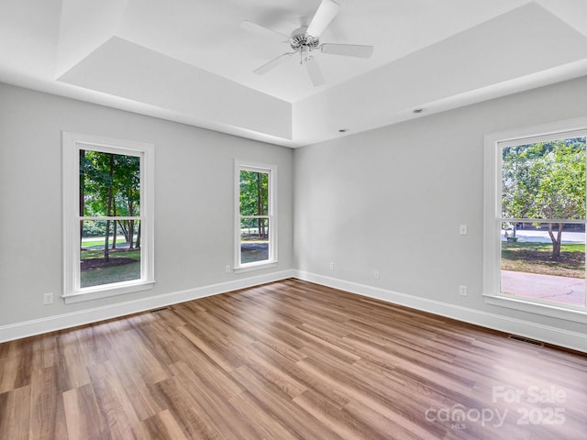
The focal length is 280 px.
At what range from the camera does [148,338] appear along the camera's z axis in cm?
287

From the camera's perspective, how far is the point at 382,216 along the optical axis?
418 centimetres

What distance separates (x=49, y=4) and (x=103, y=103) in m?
1.58

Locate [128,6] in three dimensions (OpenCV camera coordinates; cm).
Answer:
(-143, -186, 243)

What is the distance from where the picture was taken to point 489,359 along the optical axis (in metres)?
2.45

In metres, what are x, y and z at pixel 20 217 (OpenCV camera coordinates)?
(-2.85, -0.02, 2.91)

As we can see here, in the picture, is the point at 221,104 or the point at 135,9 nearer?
the point at 135,9

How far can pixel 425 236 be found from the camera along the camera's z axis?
3736 mm

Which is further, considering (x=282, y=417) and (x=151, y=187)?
(x=151, y=187)

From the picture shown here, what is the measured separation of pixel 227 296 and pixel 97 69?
328 centimetres

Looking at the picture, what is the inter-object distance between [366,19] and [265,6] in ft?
3.06

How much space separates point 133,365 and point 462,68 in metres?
4.24

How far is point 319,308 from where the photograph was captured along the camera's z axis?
12.5 ft

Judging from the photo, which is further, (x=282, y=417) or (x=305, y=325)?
(x=305, y=325)

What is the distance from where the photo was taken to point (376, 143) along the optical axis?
4.24 m

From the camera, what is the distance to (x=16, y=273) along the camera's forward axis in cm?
290

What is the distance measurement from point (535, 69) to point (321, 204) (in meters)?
3.24

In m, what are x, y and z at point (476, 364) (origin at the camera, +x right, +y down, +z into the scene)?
(1.56, 1.23, 2.37)

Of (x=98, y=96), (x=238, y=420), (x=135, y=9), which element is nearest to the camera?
(x=238, y=420)

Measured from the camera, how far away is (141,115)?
12.1 feet

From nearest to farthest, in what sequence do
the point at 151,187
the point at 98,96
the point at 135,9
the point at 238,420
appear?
the point at 238,420 → the point at 135,9 → the point at 98,96 → the point at 151,187

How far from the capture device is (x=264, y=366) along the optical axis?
7.79 feet

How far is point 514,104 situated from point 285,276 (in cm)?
427
